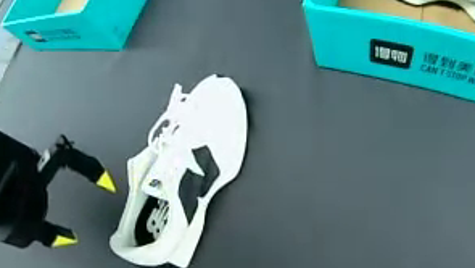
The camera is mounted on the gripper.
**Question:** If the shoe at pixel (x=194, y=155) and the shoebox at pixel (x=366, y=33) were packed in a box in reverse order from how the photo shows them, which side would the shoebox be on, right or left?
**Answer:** left

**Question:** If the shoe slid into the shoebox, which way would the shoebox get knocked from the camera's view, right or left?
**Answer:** right

